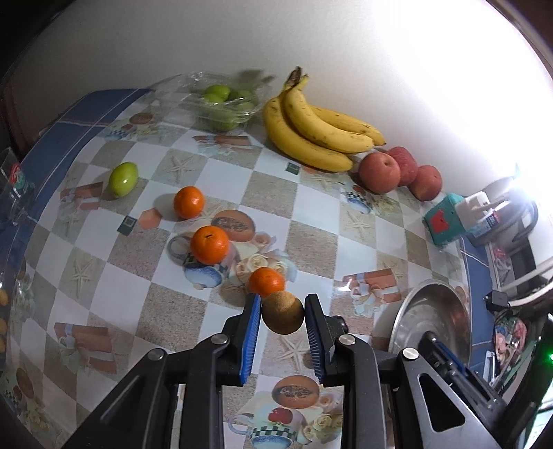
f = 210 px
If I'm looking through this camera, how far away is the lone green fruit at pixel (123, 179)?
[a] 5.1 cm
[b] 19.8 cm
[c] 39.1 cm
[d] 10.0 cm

b

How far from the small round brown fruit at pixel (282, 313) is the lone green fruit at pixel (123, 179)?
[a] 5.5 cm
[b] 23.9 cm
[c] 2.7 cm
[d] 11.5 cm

b

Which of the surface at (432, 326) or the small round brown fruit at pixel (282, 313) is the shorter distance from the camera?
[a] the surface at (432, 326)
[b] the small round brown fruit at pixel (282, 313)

b

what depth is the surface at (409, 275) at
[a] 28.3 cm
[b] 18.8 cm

a

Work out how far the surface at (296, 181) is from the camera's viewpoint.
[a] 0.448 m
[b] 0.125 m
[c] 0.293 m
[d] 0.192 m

c

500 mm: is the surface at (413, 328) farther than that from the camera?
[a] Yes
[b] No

b

